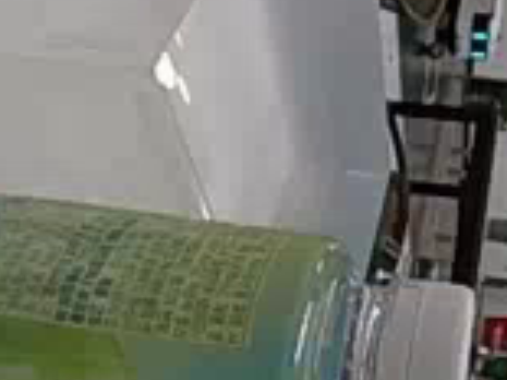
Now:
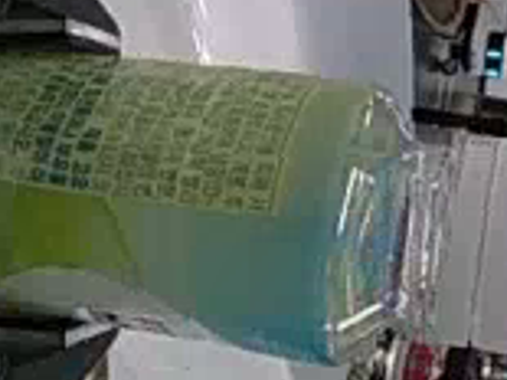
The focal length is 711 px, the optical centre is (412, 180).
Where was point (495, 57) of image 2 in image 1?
[481, 39]
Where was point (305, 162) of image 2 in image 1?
[275, 296]
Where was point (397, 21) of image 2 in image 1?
[370, 57]
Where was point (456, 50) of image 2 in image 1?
[441, 34]
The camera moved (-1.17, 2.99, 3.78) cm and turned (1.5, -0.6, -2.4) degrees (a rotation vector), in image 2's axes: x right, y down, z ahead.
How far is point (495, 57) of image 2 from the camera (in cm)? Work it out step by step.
Same point in image 1: (481, 39)
Lens distortion: small
Corrected for the turn = (481, 39) rotated by (-1.5, 0.6, 2.4) degrees = (494, 61)
Shift in y = 61 - 57 = 4 px, too small to triangulate
Depth by eye ≈ 695.0 cm
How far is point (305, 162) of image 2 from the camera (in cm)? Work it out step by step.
Same point in image 1: (275, 296)
Lens distortion: small
Corrected for the turn = (275, 296) rotated by (-1.5, 0.6, 2.4) degrees = (277, 309)
Shift in y = 309 - 162 = 147 px
Pixels from centre = 309 - 180 = 129 px
Depth = (focal length · move down - pixels from centre · move ahead) / shift = (711 · 2.99 - 129 · 3.78) / 147 = (2125.89 - 487.62) / 147 = 1638.27 / 147 = 11.1 cm
